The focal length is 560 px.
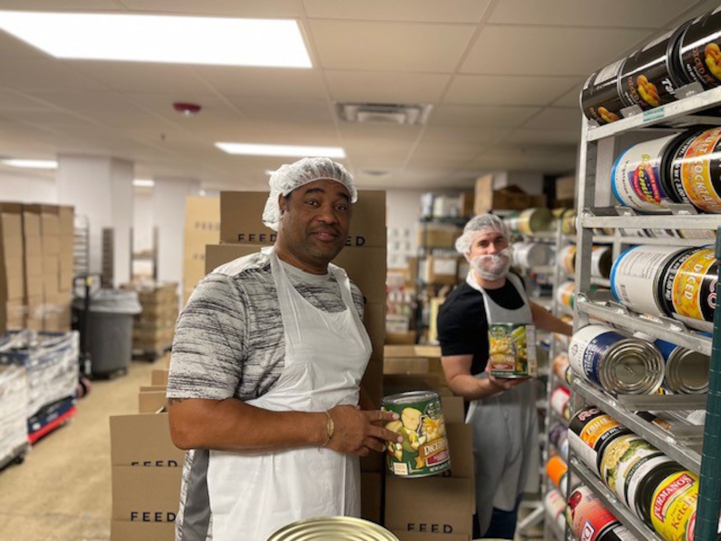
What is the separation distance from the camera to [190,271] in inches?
127

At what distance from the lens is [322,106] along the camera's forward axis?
394 centimetres

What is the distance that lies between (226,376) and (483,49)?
203 cm

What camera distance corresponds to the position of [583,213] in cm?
160

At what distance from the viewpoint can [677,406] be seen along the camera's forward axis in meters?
1.31

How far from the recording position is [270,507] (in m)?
1.29

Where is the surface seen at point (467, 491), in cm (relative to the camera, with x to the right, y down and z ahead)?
(35, 71, 182)

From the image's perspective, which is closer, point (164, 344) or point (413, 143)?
point (413, 143)

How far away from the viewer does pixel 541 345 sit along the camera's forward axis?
397 centimetres

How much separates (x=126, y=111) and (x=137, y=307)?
101 inches

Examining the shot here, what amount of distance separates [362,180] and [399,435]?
8644 millimetres

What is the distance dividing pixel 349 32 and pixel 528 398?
1.74 meters

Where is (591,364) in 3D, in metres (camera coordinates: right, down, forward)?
(0.60, 0.24, 1.45)

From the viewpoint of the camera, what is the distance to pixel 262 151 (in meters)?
6.32

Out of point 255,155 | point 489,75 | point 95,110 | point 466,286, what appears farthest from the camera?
point 255,155

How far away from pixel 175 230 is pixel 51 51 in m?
7.49

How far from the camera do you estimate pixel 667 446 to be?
3.78 feet

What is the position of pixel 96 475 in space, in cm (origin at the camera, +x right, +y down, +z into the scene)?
(-178, 139, 380)

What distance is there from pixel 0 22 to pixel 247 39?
1079 mm

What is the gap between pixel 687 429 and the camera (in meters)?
1.20

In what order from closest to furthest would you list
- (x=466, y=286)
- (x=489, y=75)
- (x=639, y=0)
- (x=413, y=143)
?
(x=639, y=0)
(x=466, y=286)
(x=489, y=75)
(x=413, y=143)

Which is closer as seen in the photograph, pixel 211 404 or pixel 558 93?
pixel 211 404
